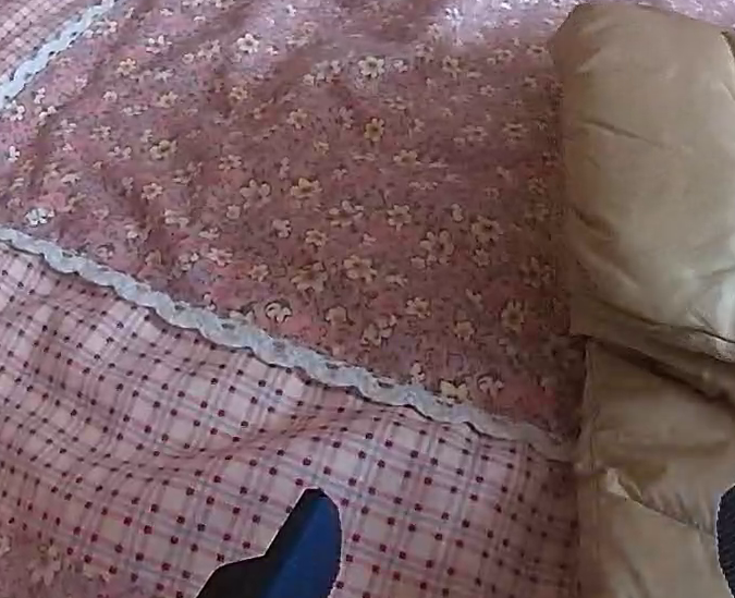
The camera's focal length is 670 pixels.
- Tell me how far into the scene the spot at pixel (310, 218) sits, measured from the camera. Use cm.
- approximately 23 cm
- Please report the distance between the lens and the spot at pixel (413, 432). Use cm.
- approximately 17 cm
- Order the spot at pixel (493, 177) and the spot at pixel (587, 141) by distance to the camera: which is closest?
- the spot at pixel (587, 141)
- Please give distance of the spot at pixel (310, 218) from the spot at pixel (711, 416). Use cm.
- approximately 14 cm
